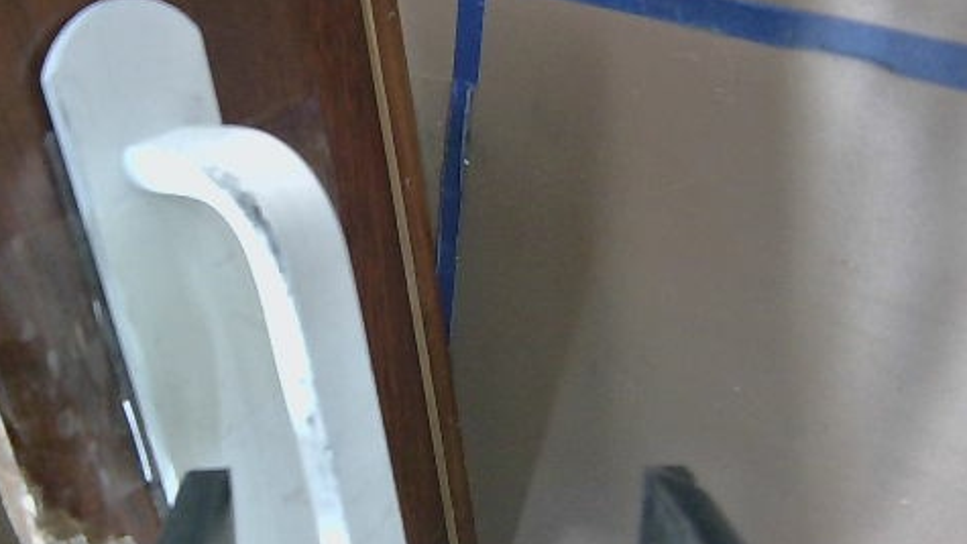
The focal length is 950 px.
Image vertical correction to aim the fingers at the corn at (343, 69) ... No corn visible
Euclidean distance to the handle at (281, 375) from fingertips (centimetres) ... 3.8
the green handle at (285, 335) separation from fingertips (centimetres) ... No green handle in view
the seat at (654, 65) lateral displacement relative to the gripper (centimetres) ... Not visible
